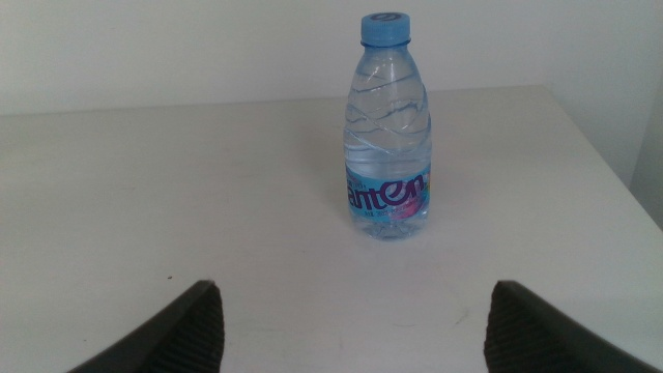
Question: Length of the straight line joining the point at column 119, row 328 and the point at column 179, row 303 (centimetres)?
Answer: 25.6 centimetres

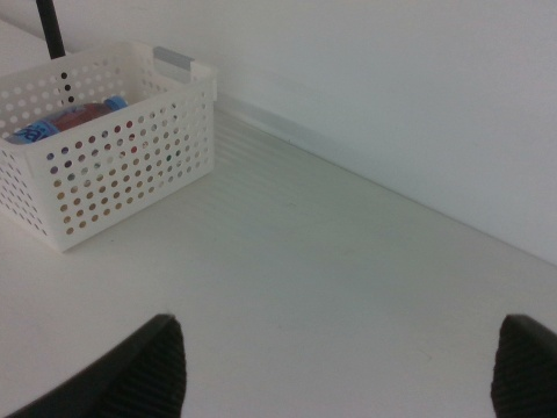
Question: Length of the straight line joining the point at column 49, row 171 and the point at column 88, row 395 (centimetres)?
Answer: 50.0 centimetres

